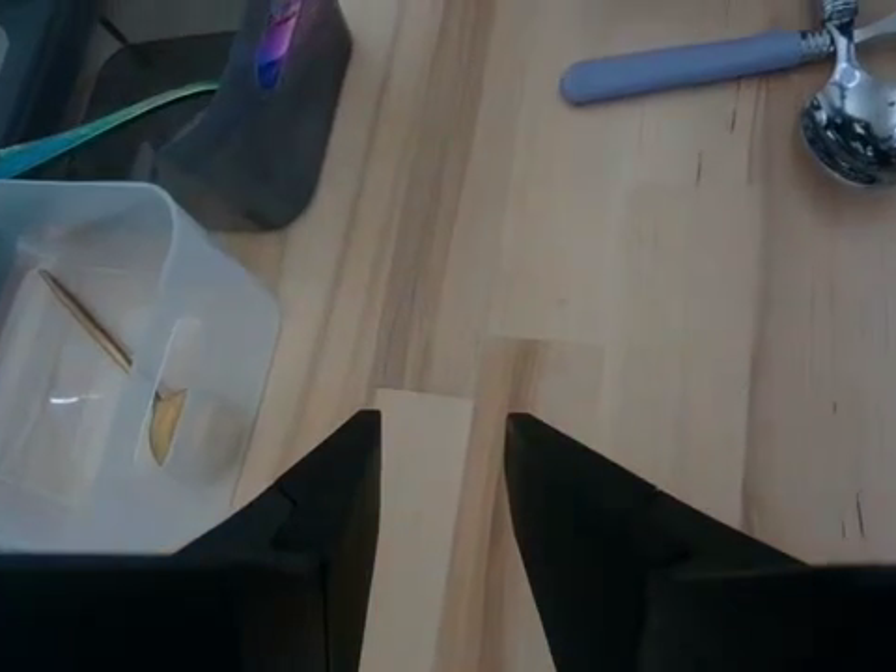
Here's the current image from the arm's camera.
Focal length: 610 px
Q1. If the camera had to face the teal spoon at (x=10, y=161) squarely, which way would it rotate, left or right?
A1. left

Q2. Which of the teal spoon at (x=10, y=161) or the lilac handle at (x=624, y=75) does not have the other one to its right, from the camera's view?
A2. the lilac handle

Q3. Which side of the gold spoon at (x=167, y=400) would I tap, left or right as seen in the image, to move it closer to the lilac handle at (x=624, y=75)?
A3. left

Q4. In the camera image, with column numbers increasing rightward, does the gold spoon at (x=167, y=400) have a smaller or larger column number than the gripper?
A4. smaller

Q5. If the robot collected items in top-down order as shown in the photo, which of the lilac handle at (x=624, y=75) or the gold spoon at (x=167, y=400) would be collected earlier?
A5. the lilac handle

